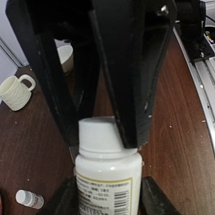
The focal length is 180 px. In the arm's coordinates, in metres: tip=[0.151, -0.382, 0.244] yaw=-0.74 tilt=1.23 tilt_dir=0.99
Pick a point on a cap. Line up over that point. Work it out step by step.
Cap: at (100, 132)
Where the gripper would land: (109, 185)
Gap right in the image ≈ 0.013 m (measured in the arm's xy plane; from this camera angle, the point appears left of the landing spot)
Gap up in the image ≈ 0.013 m
Image right, in the arm's axes = (cos(yaw), sin(yaw)) = (cos(-0.74), sin(-0.74)) = (0.738, -0.674)
Image up, in the arm's axes = (-sin(yaw), cos(yaw)) = (0.674, 0.738)
Move = gap right × image right + gap up × image up = 0.013 × (0.738, -0.674) + 0.013 × (0.674, 0.738) = (0.018, 0.001) m
New position = tip + move = (0.151, -0.382) + (0.018, 0.001) = (0.169, -0.381) m
Distance to move = √(0.018² + 0.001²) = 0.018 m
Lined up before moving (within 0.02 m)? 0.018 < 0.02, so yes
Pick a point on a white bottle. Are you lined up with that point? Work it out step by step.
White bottle: at (107, 178)
Where the gripper would land: (109, 185)
Gap right in the image ≈ 0.011 m
Gap up in the image ≈ -0.003 m
Image right, in the arm's axes = (cos(yaw), sin(yaw)) = (cos(-0.74), sin(-0.74)) = (0.738, -0.674)
Image up, in the arm's axes = (-sin(yaw), cos(yaw)) = (0.674, 0.738)
Move = gap right × image right + gap up × image up = 0.011 × (0.738, -0.674) + (-0.003) × (0.674, 0.738) = (0.006, -0.010) m
New position = tip + move = (0.151, -0.382) + (0.006, -0.010) = (0.157, -0.392) m
Distance to move = √(0.006² + (-0.010)²) = 0.012 m
Lined up (within 0.02 m)? 0.012 < 0.02, so yes
